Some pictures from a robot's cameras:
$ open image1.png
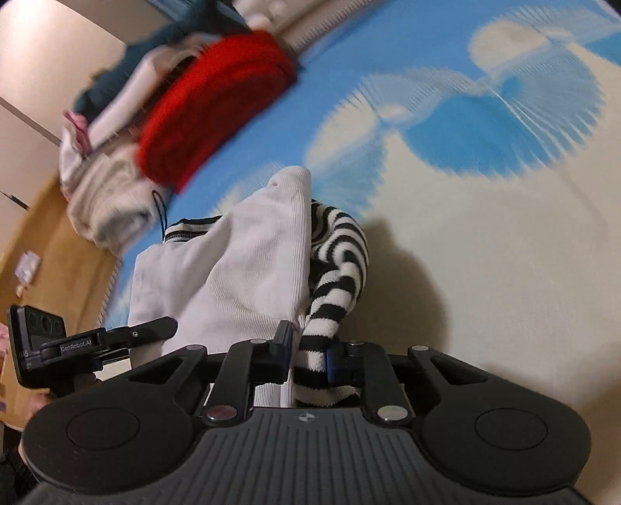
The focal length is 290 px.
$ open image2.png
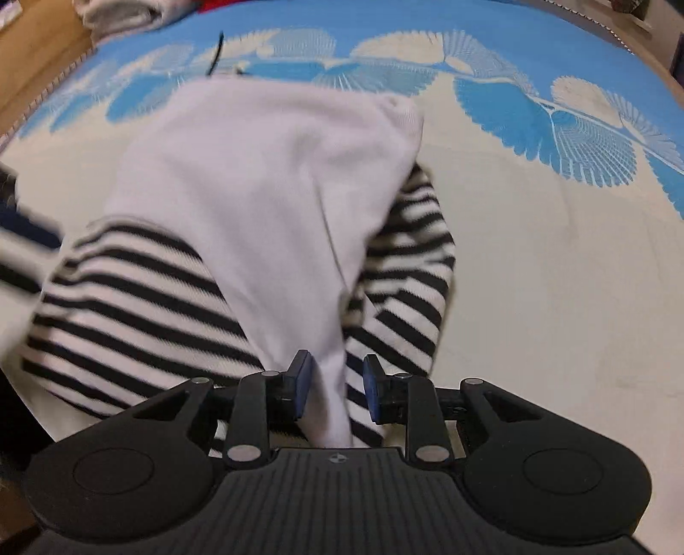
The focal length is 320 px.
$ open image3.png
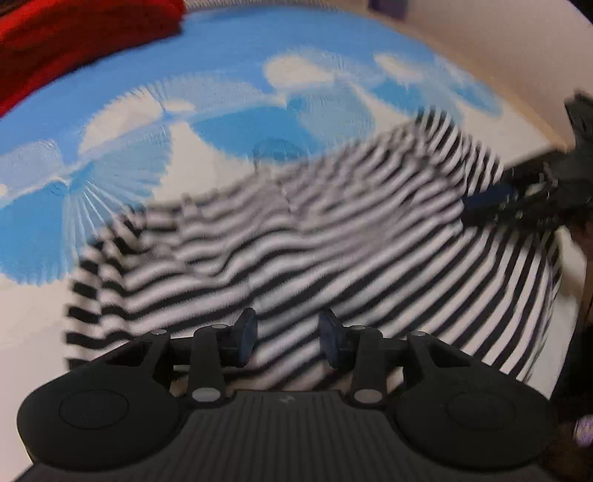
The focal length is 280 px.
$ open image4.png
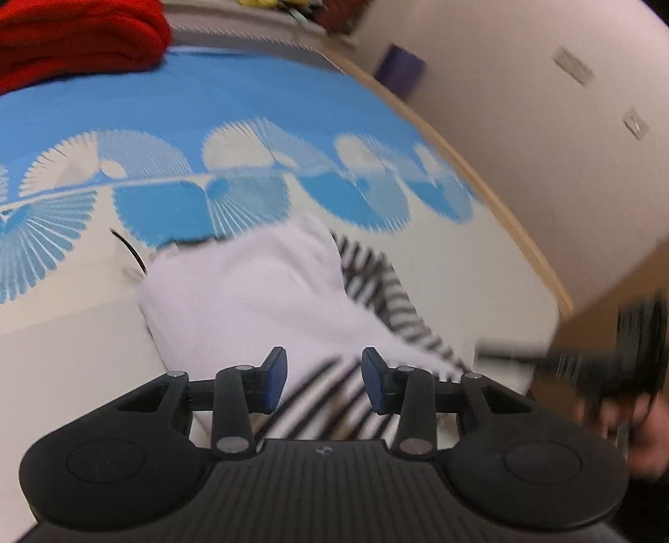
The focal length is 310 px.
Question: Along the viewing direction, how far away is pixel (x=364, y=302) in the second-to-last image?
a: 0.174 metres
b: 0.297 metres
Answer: a

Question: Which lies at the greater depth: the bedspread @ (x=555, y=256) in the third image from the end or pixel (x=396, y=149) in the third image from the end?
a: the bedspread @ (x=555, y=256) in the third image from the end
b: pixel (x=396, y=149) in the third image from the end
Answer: a

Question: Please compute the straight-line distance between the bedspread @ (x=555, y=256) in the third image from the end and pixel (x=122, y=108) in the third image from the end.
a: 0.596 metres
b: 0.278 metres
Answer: a

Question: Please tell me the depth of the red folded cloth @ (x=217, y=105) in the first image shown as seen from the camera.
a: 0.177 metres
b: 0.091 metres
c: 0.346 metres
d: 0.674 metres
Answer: d

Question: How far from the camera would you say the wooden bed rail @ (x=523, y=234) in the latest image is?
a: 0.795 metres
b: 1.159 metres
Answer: a

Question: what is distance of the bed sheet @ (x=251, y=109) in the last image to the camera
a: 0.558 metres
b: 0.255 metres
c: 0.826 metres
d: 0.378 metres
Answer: a

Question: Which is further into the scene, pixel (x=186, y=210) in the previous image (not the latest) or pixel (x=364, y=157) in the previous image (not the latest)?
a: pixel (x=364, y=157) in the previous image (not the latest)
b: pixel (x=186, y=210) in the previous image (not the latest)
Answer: a

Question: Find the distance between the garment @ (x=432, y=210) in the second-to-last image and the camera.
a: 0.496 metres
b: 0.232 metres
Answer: b

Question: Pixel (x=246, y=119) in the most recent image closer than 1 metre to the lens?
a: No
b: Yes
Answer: b

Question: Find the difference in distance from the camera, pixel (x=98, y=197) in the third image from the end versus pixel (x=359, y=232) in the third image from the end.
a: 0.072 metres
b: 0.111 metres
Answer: b

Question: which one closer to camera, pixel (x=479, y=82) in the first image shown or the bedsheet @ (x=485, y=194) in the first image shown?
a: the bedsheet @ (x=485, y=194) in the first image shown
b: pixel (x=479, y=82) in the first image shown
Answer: a

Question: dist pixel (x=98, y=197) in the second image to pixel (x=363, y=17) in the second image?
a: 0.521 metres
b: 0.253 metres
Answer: a

